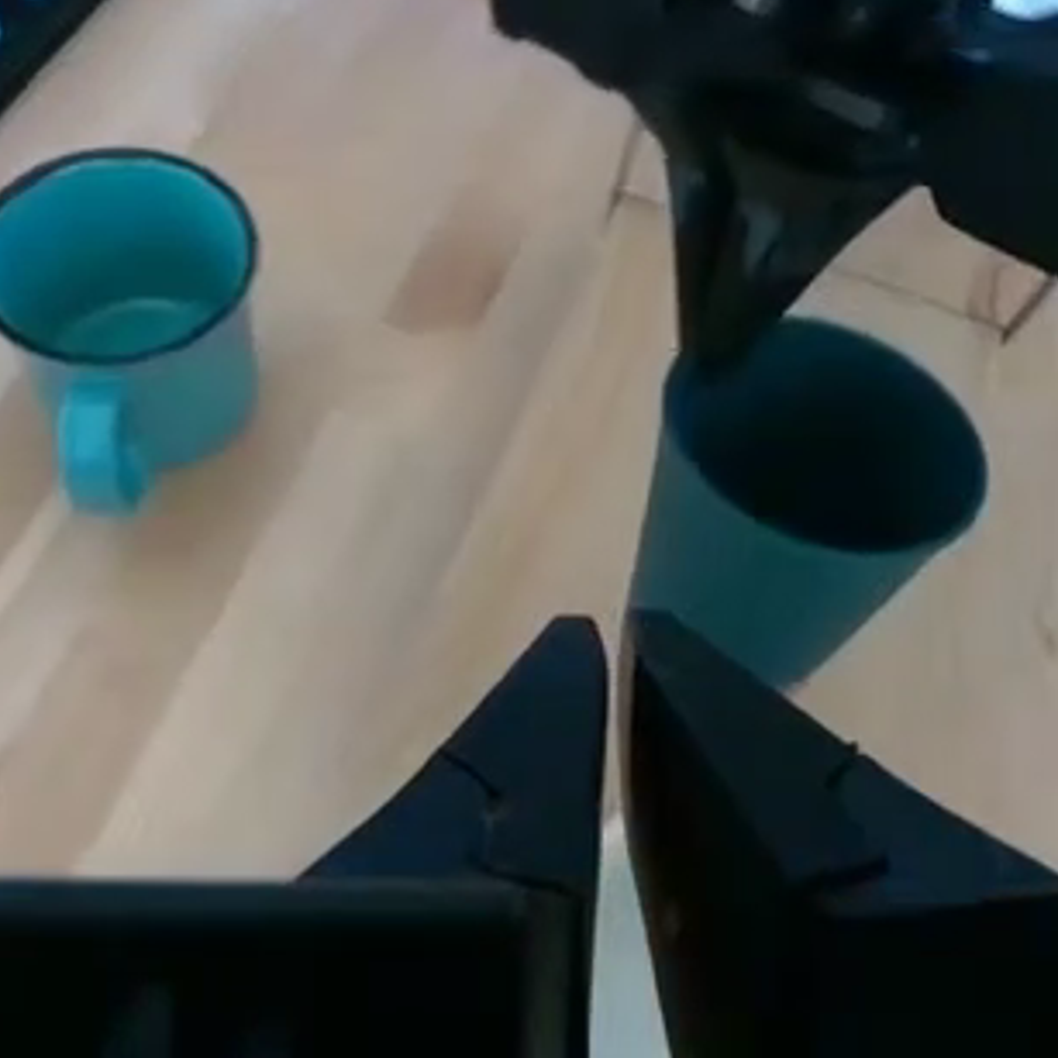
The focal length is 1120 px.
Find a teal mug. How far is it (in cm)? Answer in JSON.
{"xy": [115, 239], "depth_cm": 50.0}
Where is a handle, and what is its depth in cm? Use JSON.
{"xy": [108, 480], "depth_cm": 43.6}
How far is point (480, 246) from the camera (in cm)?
59.4
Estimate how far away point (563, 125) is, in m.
0.647
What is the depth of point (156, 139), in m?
0.608
